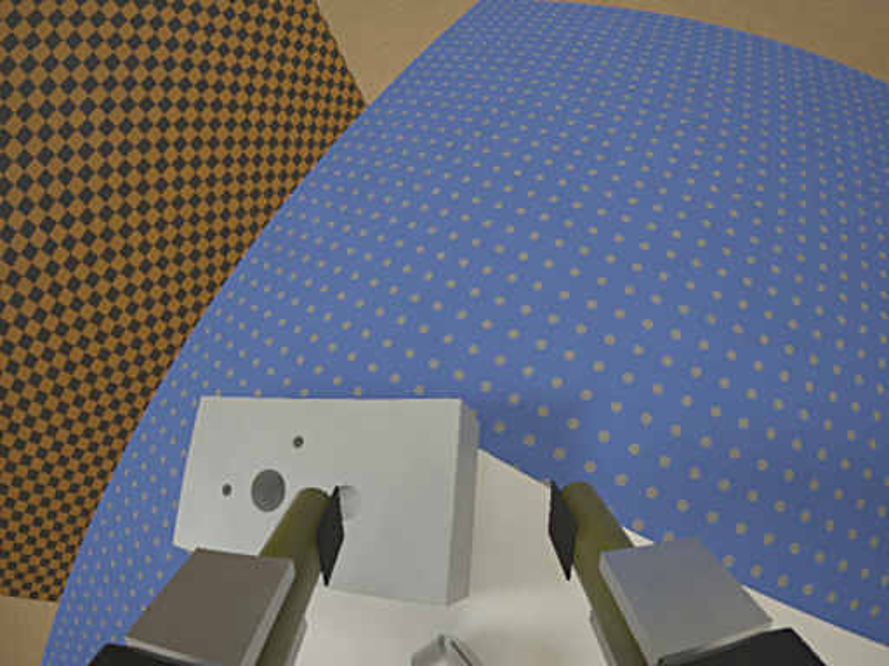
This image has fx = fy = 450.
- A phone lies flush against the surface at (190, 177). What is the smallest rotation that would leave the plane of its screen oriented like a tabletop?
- roughly 90 deg
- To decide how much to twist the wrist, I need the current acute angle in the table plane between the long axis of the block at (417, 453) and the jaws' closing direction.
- roughly 6 deg
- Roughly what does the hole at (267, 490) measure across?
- roughly 19 mm
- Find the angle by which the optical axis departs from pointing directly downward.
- roughly 31 deg
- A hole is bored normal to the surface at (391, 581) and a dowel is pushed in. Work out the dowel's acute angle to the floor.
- roughly 90 deg
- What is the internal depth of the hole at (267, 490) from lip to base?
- roughly 17 mm
